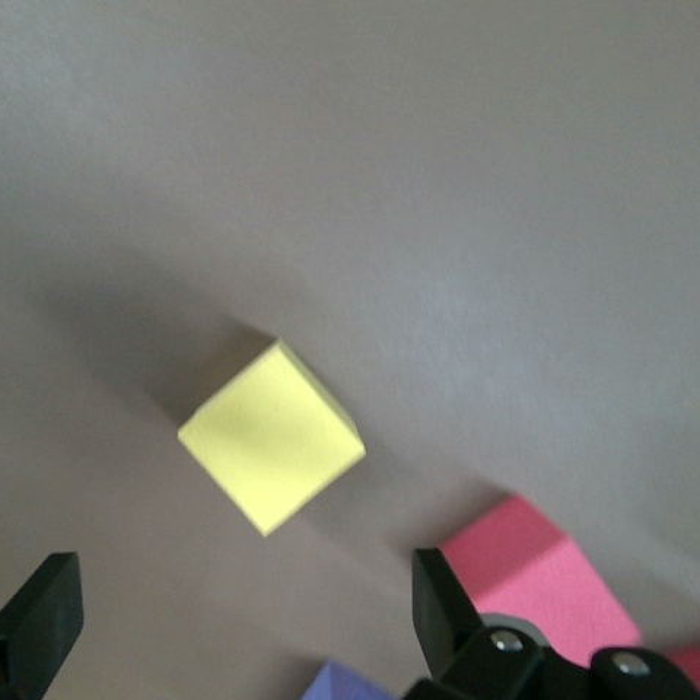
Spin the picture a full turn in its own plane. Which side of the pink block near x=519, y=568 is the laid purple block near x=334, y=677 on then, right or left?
Left

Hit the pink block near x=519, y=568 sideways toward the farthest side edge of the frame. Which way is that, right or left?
Left

